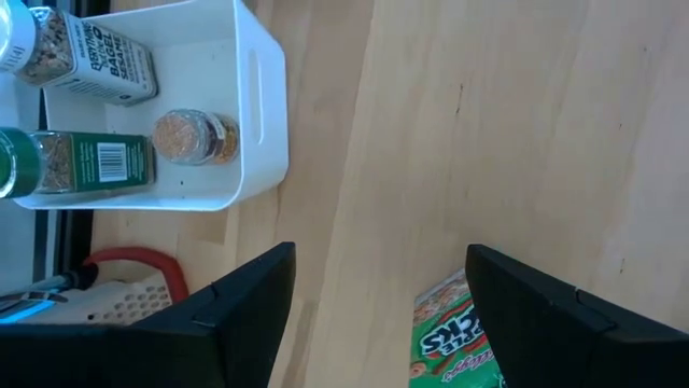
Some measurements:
the depth at the point at <262, 314>? Measure in inches. About 3.1 inches.
Who's farther from the camera here, the point at <581, 208> or the point at <295, 366>? The point at <295, 366>.
Estimate how far from the lens the point at <341, 155> is. Measure in inches. About 10.7 inches.
